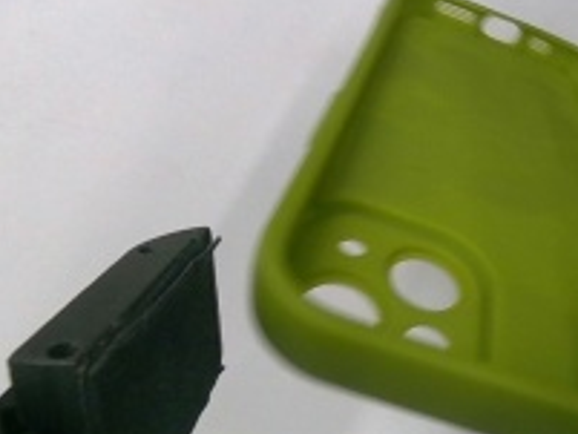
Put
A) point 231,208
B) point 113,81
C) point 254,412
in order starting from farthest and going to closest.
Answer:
1. point 113,81
2. point 231,208
3. point 254,412

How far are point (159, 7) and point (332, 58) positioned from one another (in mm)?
104

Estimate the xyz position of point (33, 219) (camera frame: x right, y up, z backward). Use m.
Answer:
(-0.117, -0.001, -0.314)

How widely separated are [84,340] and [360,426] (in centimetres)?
18.3

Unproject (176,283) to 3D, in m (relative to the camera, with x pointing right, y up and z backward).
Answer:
(-0.013, -0.008, -0.081)

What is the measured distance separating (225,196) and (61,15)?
0.156 m

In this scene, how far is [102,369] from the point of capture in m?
0.064

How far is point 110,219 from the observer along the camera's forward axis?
0.301 metres

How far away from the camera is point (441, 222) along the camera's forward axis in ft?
0.342

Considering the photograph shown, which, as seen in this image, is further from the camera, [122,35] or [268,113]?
[122,35]

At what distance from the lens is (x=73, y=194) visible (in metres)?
0.313

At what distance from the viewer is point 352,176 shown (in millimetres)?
108

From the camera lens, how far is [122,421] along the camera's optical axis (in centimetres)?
6.9

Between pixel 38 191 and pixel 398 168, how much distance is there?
0.250m

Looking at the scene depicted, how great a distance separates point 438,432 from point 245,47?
0.202 metres

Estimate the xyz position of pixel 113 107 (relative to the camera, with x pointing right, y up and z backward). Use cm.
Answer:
(-8.4, 5.4, -32.6)

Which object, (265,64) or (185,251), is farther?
(265,64)

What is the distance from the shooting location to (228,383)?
0.254 metres

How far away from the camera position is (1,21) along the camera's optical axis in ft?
1.226

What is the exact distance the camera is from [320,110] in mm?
289

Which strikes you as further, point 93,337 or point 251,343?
point 251,343

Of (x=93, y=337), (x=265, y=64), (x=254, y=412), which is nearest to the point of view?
(x=93, y=337)

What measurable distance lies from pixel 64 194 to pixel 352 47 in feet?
0.498
